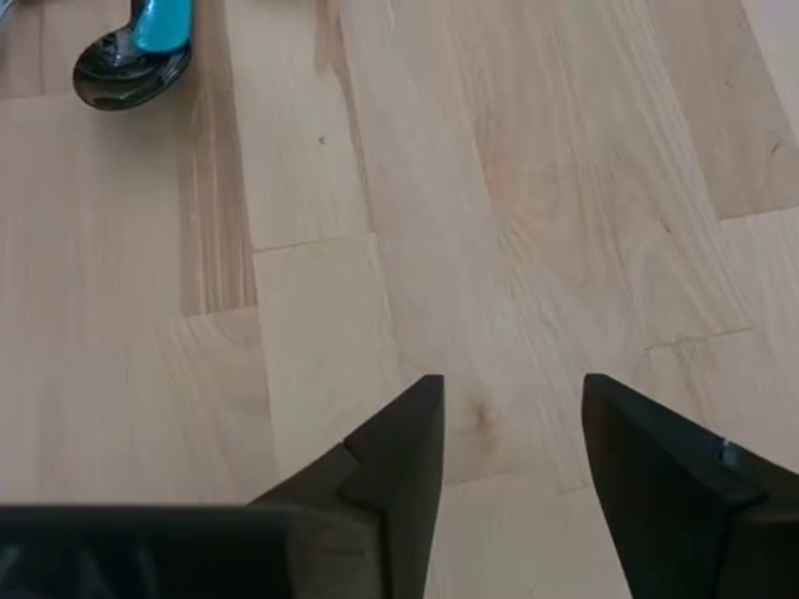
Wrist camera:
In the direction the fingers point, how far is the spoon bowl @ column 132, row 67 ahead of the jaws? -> About 4.7 in.
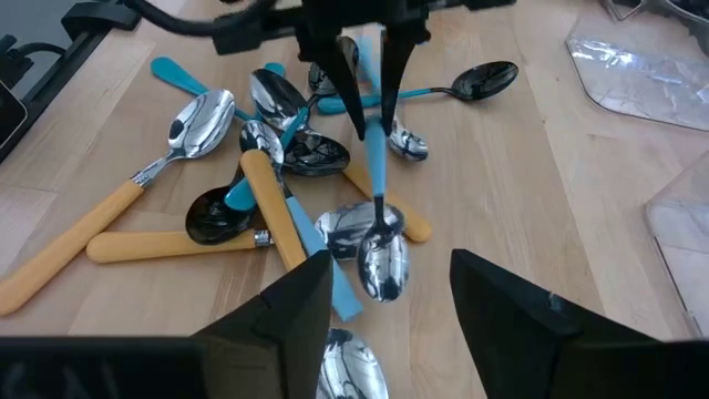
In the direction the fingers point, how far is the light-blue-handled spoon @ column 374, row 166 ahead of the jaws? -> About 5.3 in.
